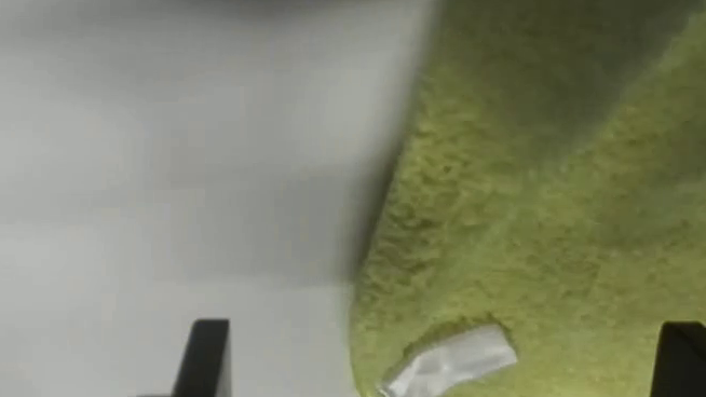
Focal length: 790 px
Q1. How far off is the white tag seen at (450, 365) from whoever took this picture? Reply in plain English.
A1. Estimated at 22.3 cm.

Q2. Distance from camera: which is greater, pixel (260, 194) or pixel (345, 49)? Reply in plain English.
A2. Pixel (260, 194), it's more distant.

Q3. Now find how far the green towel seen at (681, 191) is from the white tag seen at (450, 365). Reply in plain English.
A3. About 8.0 cm.

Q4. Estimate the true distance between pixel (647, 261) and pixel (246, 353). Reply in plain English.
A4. Around 11.1 cm.

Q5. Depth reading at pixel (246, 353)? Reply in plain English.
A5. Looks like 22.9 cm.

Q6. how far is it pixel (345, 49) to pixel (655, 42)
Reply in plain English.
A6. Estimated: 5.6 cm.

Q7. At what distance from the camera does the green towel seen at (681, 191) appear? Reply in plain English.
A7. 17.5 cm from the camera.

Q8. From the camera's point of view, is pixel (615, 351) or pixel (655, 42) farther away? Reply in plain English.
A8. Pixel (615, 351) lies farther out.

